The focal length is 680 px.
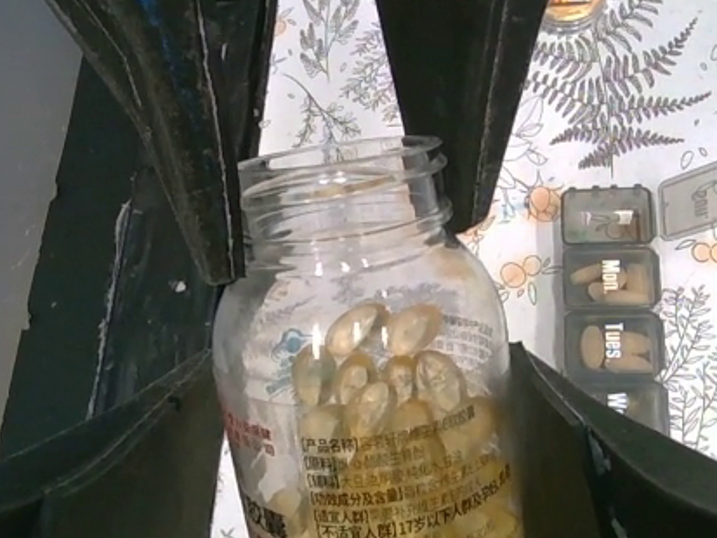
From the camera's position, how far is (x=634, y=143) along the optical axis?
32.5 centimetres

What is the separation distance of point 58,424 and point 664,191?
12.57 inches

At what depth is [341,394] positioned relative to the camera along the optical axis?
0.336 feet

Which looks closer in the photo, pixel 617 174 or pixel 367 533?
pixel 367 533

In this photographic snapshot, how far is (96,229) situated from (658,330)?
11.90 inches

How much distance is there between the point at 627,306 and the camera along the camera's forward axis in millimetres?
282

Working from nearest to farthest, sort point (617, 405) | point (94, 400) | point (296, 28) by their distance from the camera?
point (617, 405), point (94, 400), point (296, 28)

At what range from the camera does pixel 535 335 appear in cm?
30.9

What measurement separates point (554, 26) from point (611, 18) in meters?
0.029

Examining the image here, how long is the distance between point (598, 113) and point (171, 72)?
0.296 m

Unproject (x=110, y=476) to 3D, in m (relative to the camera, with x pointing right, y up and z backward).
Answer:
(-0.031, -0.026, -0.085)

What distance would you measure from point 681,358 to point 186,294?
0.806 feet

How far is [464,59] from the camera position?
0.098 meters

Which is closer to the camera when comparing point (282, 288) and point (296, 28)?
point (282, 288)

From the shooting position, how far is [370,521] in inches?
4.09

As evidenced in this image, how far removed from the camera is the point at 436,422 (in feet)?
0.343

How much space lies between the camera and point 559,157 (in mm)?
334

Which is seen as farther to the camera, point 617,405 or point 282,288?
point 617,405

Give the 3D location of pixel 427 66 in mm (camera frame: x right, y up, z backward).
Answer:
(10, 30, -102)

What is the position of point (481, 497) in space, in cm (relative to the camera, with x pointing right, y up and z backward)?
(2.0, -3.7, -10.9)

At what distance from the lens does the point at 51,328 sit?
14.99 inches

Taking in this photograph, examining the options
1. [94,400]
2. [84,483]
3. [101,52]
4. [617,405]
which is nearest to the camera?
[84,483]

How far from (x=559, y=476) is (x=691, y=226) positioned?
0.207m
